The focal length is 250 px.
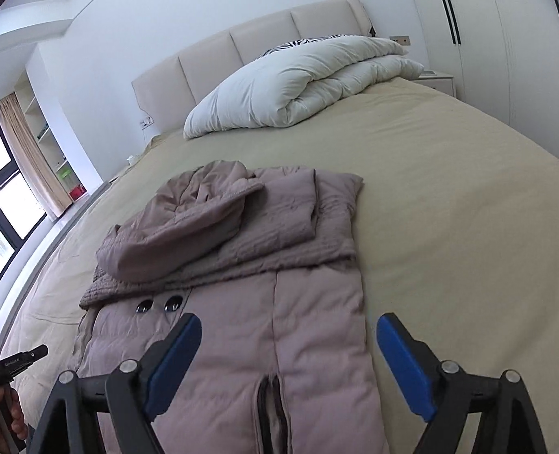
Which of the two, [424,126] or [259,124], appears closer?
[424,126]

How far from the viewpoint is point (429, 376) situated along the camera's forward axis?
0.060 metres

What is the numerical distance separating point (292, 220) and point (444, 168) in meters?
0.264

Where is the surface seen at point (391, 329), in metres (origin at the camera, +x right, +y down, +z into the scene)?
(0.048, 0.043, 0.092)

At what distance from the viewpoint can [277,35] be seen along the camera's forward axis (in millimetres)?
1394

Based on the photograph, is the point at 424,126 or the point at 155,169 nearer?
the point at 424,126

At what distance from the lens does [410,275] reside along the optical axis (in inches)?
8.12

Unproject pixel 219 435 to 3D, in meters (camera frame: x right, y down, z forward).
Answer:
(-0.046, 0.152, 0.132)

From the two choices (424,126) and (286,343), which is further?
(424,126)

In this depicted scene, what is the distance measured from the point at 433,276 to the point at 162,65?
220.4cm

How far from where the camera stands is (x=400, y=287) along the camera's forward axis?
0.667 feet

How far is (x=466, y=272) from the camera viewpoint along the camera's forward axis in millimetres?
178

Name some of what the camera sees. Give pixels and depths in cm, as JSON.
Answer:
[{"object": "folded white duvet", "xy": [299, 82], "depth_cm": 69.3}, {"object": "pocket zip", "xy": [272, 415], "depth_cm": 14.0}, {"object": "mauve padded coat", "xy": [270, 298], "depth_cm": 22.4}]

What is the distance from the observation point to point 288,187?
1.016 feet

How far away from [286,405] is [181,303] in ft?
0.584

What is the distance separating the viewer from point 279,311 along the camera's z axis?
0.697ft

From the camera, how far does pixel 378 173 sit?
1.201ft

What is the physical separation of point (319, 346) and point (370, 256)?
0.111 metres
